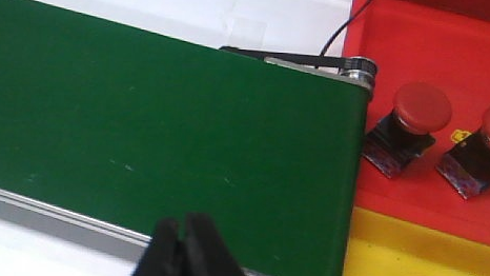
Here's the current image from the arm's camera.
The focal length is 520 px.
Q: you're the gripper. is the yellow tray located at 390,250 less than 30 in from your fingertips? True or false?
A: True
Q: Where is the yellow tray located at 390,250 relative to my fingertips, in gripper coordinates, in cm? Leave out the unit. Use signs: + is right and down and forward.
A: (14.7, 14.9, 21.8)
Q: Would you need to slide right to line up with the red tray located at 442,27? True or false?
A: True
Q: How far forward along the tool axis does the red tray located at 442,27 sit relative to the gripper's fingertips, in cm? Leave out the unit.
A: 38.1
